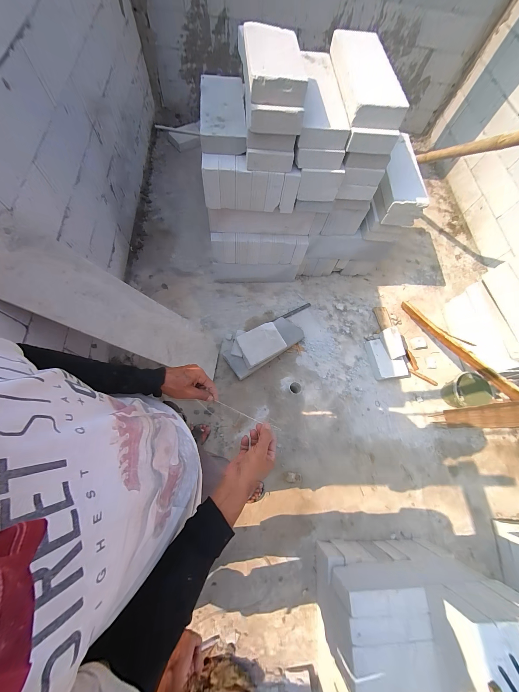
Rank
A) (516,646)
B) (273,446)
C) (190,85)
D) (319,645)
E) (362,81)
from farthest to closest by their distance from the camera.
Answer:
(190,85), (319,645), (362,81), (516,646), (273,446)

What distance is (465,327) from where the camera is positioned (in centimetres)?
159.3

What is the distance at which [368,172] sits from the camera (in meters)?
1.080

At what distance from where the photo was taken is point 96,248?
1.240 m

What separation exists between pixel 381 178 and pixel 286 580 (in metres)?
1.964

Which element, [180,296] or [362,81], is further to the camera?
[180,296]

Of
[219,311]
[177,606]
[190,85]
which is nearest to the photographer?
[177,606]

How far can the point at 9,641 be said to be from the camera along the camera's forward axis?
0.305 ft

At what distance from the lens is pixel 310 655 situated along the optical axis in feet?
3.462

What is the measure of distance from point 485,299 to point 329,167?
4.208 ft

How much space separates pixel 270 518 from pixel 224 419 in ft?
1.847

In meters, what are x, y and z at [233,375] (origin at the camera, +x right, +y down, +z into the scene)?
(-0.166, 0.189, 1.510)

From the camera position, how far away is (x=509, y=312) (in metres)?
1.364

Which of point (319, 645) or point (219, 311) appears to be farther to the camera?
point (219, 311)

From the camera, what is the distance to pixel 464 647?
2.345 feet

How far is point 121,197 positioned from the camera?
151.9 centimetres

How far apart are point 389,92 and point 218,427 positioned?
1.690 metres

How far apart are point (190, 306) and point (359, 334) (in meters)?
1.172

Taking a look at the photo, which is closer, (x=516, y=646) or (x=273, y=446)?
(x=273, y=446)

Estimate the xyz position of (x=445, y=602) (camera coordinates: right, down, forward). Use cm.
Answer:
(61.1, 84.3, 78.5)

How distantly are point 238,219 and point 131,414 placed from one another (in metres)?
1.205

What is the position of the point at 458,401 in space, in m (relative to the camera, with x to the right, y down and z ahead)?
(1.188, 0.332, 1.430)

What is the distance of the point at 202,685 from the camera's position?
37.83 inches
